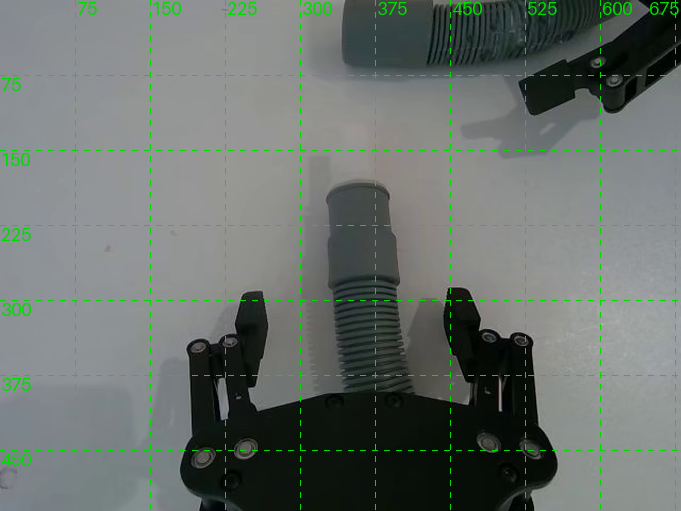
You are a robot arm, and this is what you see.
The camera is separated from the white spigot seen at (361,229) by 6in.
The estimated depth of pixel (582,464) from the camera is 6in.
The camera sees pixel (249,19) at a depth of 8in.
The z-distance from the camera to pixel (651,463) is 6in.
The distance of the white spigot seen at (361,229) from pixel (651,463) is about 6in.
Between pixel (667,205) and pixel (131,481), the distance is 10in.
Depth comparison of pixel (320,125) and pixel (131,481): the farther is pixel (320,125).
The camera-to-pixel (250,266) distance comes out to 7in.
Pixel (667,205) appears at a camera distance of 8in.
